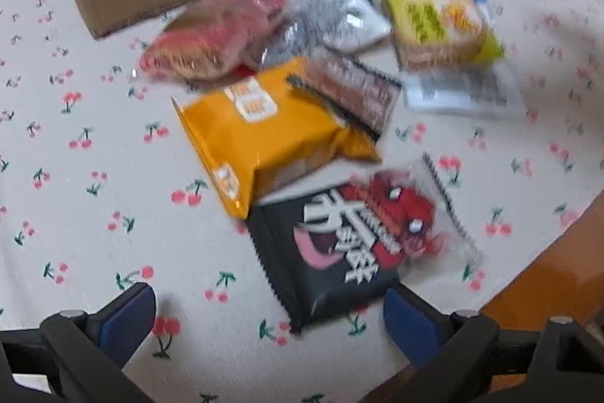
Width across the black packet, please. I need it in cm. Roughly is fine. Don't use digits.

Five centimetres

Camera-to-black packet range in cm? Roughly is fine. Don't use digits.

Sixteen centimetres

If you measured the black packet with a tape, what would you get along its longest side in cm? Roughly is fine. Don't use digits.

Seven centimetres

